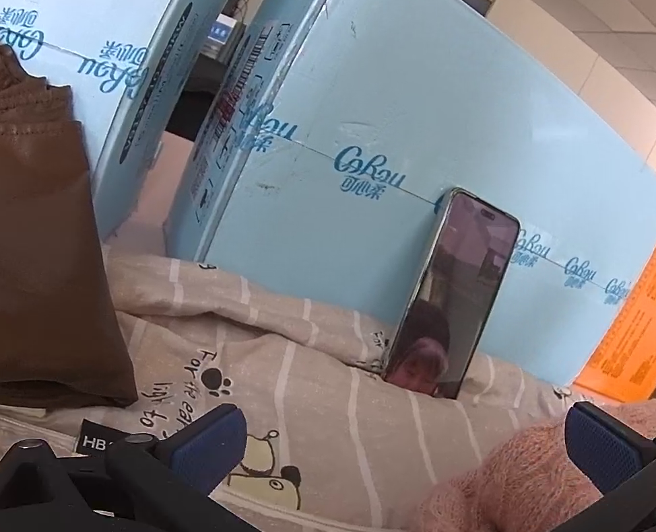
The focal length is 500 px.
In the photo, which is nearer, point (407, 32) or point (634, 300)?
point (407, 32)

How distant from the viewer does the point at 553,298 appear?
1.482ft

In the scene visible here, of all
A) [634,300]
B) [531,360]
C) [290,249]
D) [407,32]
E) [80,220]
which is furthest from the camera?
[634,300]

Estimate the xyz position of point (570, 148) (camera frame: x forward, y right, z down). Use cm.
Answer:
(38.3, 20.3, -10.3)

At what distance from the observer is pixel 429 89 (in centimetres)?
31.9

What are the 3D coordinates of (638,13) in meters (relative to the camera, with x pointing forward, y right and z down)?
(2.743, 2.119, -1.858)

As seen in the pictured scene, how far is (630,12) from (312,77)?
12.311 feet

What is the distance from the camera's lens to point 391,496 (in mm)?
239

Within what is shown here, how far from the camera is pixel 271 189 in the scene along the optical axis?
314 millimetres

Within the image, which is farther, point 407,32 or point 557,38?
point 557,38

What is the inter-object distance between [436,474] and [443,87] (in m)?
0.250

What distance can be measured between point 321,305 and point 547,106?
23.4 centimetres

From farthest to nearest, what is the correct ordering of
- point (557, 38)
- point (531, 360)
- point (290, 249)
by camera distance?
point (557, 38), point (531, 360), point (290, 249)

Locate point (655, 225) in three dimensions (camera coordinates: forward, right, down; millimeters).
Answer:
(476, 363, -49)

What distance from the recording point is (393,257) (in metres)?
0.364

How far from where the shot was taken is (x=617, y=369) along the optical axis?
60.1 centimetres

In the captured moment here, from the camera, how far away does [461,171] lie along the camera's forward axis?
0.354 metres

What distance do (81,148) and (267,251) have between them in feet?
0.453

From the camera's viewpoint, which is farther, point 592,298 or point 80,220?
point 592,298

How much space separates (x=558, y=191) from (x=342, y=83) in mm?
218

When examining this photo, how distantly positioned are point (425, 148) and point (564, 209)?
6.37 inches

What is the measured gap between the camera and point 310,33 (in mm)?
279

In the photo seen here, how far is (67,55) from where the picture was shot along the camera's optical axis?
26.2 cm
